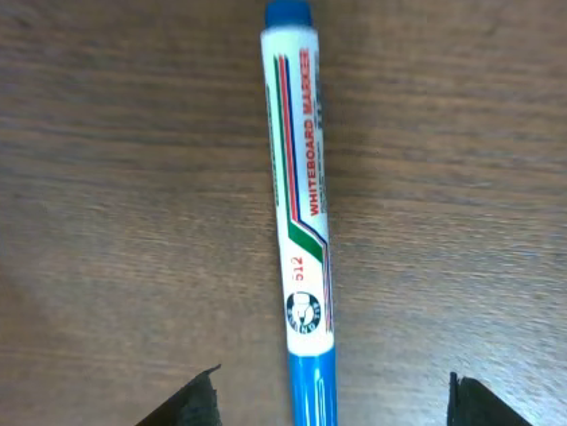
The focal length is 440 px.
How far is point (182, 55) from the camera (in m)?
0.133
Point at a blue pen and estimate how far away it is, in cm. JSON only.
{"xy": [288, 38], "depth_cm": 11.7}
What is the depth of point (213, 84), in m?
0.135
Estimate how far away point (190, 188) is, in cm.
14.0
